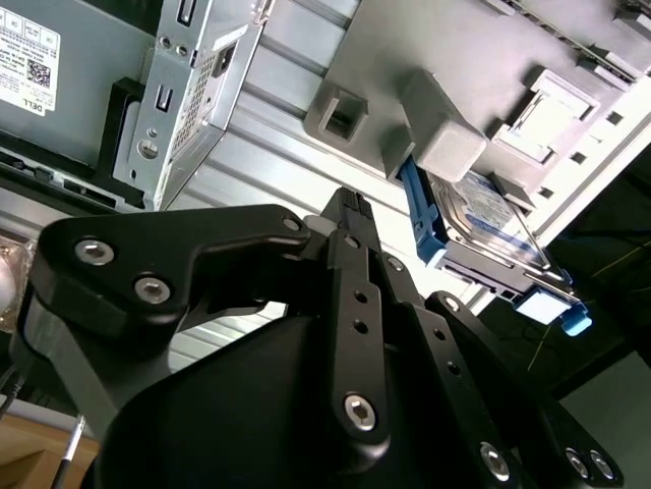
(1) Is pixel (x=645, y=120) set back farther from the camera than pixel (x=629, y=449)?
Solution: no
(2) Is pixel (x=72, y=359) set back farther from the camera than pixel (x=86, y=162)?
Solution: no
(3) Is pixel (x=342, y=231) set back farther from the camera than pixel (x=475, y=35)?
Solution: no
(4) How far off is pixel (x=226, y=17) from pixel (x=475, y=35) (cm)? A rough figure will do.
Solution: about 20 centimeters
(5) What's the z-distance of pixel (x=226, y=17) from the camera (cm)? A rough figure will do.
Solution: about 18 centimeters
